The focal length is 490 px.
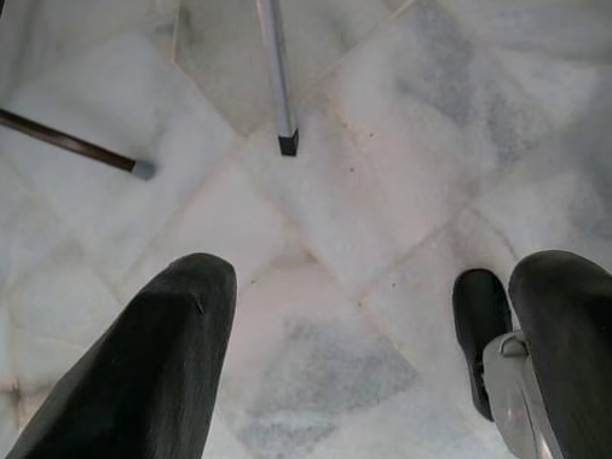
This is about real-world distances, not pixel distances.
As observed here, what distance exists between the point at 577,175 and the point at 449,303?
236mm

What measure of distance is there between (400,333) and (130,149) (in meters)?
0.473

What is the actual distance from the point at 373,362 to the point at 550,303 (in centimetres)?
58.6

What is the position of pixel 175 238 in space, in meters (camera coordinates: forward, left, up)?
(0.717, 0.184, -0.013)

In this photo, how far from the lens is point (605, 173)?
60.7 centimetres

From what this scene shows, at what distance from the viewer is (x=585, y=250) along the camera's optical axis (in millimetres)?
605

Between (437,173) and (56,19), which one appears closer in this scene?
(437,173)

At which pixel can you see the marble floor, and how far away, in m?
(351, 164), 0.673 m

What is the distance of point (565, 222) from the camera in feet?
2.006

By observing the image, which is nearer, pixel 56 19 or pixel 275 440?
pixel 275 440

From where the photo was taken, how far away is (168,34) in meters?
0.751

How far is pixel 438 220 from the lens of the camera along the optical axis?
0.643 m

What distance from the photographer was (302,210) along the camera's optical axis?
0.681 meters

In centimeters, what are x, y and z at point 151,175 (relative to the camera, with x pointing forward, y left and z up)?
(73.2, 22.2, 7.8)

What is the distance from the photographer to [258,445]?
66.8cm

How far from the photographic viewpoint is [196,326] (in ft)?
0.247

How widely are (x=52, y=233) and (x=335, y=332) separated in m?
0.452
